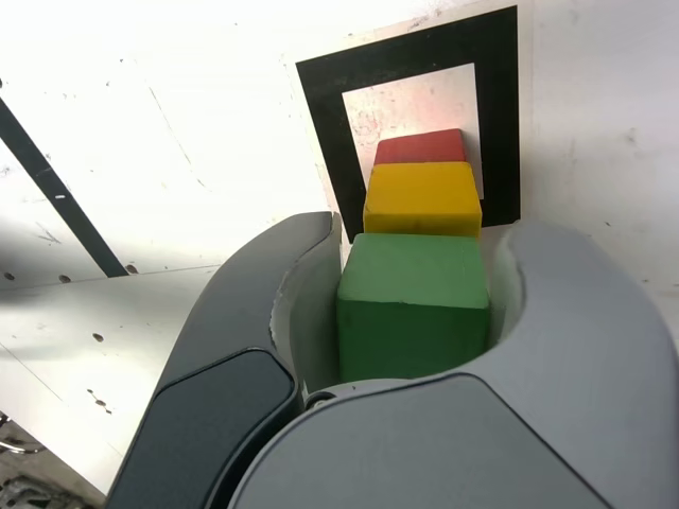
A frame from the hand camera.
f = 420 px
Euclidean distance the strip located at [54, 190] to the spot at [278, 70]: 17cm
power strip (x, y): not in frame
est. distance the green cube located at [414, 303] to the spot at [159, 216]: 21cm
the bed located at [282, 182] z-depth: can't see any bed
